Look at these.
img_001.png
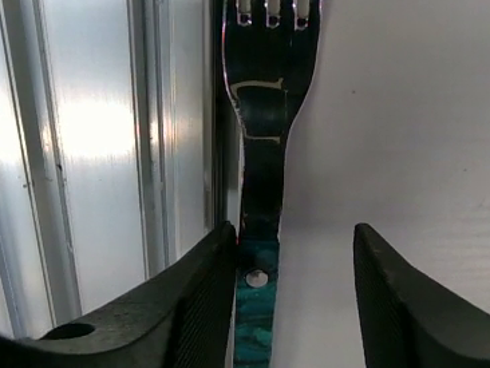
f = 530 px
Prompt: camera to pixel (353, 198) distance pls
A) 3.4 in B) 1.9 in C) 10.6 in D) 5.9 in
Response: D)

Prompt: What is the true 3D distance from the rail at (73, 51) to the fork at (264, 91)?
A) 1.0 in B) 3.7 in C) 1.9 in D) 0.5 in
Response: C)

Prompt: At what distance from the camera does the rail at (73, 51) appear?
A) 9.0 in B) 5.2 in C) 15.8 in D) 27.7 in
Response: B)

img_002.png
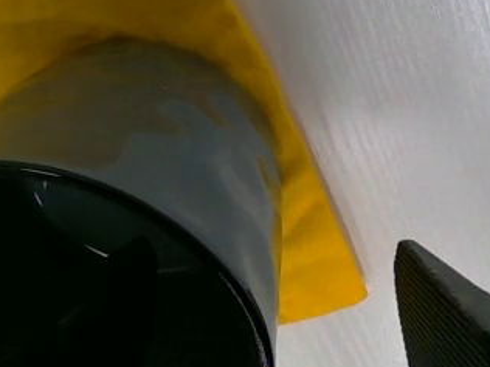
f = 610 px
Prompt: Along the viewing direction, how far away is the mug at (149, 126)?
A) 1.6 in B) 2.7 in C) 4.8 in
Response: C)

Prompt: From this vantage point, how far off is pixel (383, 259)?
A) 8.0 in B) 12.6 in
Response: A)

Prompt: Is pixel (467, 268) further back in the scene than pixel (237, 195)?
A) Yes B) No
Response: A)

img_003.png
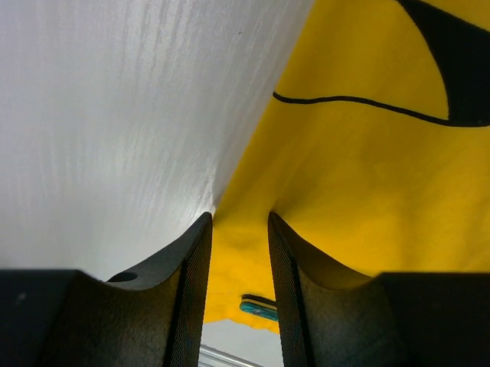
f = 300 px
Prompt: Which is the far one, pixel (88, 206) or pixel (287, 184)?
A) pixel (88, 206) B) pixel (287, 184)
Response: A)

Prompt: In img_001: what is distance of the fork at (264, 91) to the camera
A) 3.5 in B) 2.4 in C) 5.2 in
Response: C)

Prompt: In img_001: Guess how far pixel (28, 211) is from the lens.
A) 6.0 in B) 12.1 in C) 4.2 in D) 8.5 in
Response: A)

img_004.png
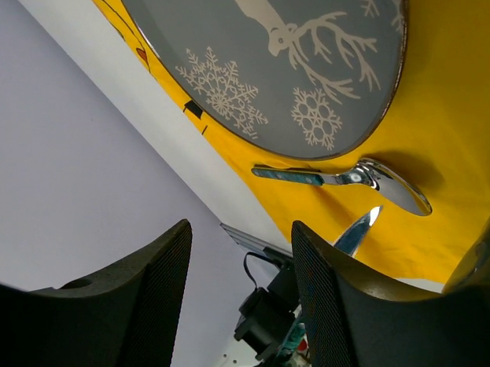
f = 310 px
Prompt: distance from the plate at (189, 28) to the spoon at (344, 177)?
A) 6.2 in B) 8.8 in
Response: A)

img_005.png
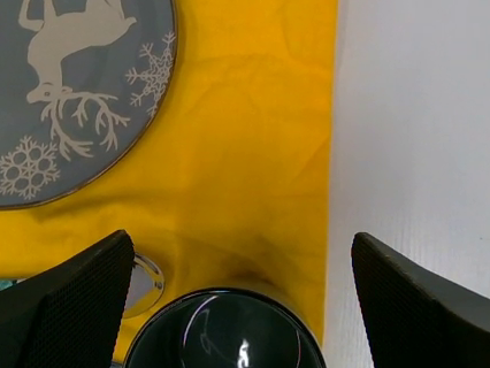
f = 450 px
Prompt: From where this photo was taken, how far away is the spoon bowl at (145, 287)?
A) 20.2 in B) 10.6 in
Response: B)

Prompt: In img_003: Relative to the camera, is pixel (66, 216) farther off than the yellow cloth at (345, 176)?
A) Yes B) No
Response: A)

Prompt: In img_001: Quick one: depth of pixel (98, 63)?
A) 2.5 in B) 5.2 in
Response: B)

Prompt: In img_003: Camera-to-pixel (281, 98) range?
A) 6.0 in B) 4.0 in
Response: B)

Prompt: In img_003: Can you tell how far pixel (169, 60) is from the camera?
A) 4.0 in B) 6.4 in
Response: A)

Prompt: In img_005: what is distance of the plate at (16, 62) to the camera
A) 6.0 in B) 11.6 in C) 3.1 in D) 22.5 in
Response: B)

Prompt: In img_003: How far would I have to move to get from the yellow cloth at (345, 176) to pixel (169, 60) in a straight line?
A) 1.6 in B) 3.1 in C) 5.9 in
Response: B)

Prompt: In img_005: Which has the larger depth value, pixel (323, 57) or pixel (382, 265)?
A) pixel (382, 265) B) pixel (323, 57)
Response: B)

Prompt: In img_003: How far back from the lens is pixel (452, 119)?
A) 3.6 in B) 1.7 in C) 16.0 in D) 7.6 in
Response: A)

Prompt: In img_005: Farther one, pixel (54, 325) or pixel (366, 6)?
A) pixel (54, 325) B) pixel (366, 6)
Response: B)

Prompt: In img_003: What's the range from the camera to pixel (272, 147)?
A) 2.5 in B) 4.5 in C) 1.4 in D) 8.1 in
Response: B)

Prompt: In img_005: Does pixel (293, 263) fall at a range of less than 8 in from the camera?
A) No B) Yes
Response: A)

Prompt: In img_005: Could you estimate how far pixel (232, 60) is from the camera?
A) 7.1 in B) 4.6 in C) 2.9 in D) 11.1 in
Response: D)

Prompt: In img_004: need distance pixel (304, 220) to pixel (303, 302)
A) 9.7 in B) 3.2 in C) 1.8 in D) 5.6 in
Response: A)

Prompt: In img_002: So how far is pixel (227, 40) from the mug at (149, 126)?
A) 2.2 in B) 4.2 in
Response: A)

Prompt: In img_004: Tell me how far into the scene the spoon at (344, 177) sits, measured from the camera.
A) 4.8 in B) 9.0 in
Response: B)

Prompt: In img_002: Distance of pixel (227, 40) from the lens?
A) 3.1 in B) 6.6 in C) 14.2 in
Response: B)

